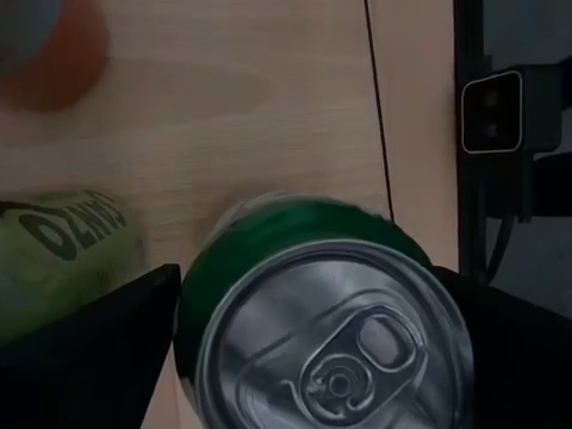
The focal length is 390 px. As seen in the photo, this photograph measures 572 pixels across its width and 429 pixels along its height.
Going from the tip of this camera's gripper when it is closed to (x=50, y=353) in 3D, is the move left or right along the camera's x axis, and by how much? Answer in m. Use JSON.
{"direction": "left", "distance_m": 0.042}

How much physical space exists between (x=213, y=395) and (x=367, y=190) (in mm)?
147

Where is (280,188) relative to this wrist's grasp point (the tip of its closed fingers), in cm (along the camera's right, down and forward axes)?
(-0.9, -3.3, 8.4)

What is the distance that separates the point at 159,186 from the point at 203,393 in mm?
126

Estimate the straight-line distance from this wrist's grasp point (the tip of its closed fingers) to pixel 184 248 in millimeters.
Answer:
96

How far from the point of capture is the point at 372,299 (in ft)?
0.258

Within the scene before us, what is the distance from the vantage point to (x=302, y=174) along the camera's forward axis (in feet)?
0.641

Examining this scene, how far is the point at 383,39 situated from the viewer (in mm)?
229

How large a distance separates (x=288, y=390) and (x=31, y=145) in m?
0.162

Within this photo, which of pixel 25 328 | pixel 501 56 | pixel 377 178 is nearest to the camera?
pixel 25 328

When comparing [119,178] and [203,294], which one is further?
[119,178]

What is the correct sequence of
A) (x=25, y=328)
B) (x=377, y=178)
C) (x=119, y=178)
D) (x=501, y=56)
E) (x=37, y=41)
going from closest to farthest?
(x=25, y=328)
(x=37, y=41)
(x=119, y=178)
(x=377, y=178)
(x=501, y=56)

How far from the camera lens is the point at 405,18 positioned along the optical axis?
0.231 m

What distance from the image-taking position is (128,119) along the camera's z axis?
17.6cm

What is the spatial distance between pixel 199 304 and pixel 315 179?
0.411 ft

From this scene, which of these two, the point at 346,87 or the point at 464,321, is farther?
the point at 346,87

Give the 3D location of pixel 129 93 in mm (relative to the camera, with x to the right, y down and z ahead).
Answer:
(-72, -56, 175)

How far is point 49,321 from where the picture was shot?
0.075 meters

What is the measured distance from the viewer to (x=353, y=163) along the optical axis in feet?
0.655

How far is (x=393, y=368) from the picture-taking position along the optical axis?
0.260ft

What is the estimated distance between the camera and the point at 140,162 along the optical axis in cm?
17.9

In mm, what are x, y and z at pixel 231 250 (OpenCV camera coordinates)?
(-12, 8, 86)

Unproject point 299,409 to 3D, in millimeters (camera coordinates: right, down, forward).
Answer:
(3, 39, 77)

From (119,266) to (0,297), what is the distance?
0.204 feet

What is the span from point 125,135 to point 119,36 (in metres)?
0.044

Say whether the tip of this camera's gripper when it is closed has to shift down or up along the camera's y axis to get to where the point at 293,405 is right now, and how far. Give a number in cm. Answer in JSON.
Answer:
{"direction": "down", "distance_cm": 1.8}

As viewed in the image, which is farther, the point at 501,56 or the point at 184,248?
the point at 501,56
